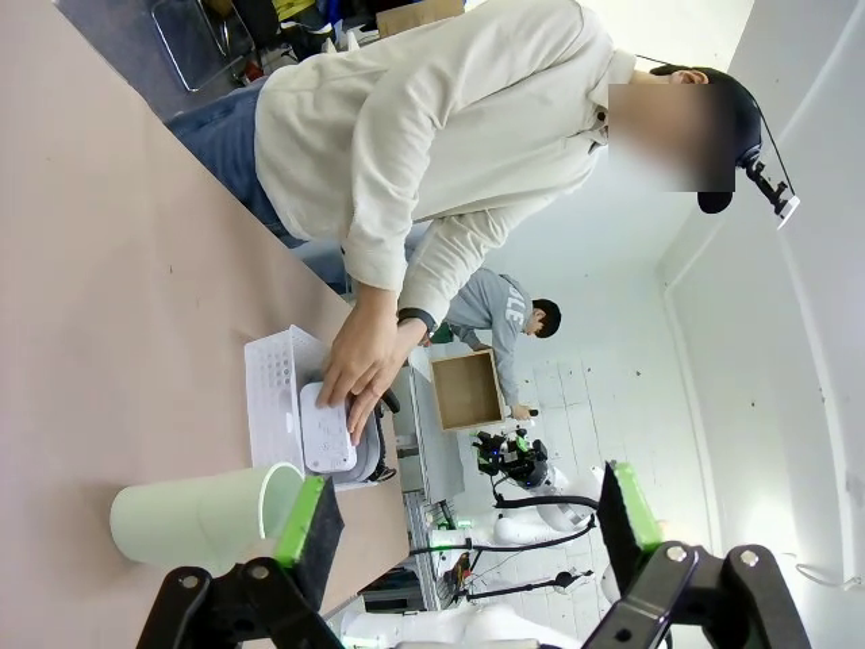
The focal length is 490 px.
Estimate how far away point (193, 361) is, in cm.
48.6
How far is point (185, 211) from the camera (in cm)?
50.9
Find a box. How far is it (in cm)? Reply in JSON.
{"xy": [464, 379], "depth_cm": 238.1}
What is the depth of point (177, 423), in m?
0.436
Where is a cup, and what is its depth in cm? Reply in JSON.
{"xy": [196, 521], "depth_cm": 29.4}
